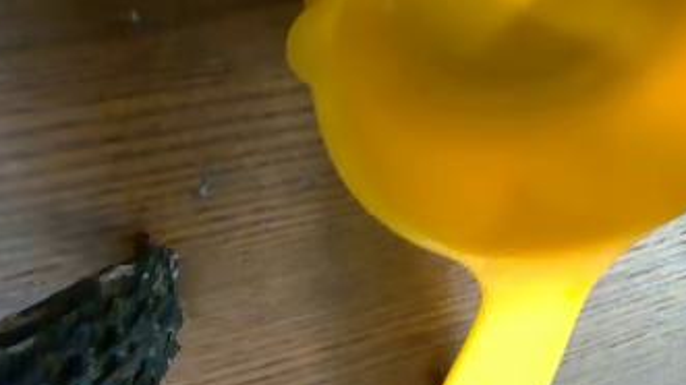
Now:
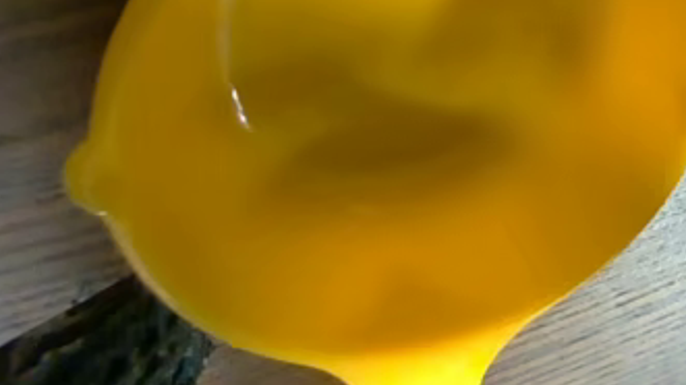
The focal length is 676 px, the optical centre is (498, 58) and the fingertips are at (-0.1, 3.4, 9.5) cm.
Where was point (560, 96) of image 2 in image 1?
[680, 25]
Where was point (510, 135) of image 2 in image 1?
[625, 61]
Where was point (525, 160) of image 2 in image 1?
[636, 92]
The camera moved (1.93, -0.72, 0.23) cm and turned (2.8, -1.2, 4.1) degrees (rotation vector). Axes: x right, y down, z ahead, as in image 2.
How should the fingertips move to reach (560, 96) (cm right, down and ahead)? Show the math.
In image 1: (680, 25)
Lens distortion: small
With the camera's turn undone = (680, 25) rotated by (-2.8, 1.2, -4.1) degrees = (693, 44)
Disparity in x = 693 - 560 = 133 px
Pixels from centre = 693 - 498 = 195 px
Depth = (focal length × move right - pixels from centre × move ahead) / disparity = (676 × 1.93 - 195 × 0.23) / 133 = (1304.68 - 44.85) / 133 = 1259.83 / 133 = 9.5 cm
Right of the camera = (x - centre x) × depth / focal length = (560 - 498) × 9.5 / 676 = 0.9 cm
Down from the camera = (y - centre y) × depth / focal length = (96 - 58) × 9.5 / 676 = 0.5 cm
From the fingertips = (right, down, depth) - fingertips = (0.9, 0.5, 9.5) - (-0.1, 3.4, 9.5) = (1.0, -2.9, 0.0) cm
Is that point where the fingertips would close? no
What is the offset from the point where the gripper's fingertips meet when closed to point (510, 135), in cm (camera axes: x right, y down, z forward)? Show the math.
In image 1: (625, 61)
Lens distortion: small
With the camera's turn undone = (625, 61) rotated by (-2.8, 1.2, -4.1) degrees = (641, 84)
Disparity in x = 641 - 510 = 131 px
Pixels from centre = 641 - 498 = 143 px
Depth = (focal length × move right - pixels from centre × move ahead) / disparity = (676 × 1.93 - 143 × 0.23) / 131 = (1304.68 - 32.89) / 131 = 1271.79 / 131 = 9.7 cm
Right of the camera = (x - centre x) × depth / focal length = (510 - 498) × 9.7 / 676 = 0.2 cm
Down from the camera = (y - centre y) × depth / focal length = (135 - 58) × 9.7 / 676 = 1.1 cm
From the fingertips = (right, down, depth) - fingertips = (0.2, 1.1, 9.7) - (-0.1, 3.4, 9.5) = (0.3, -2.3, 0.2) cm
Is that point where the fingertips would close? no
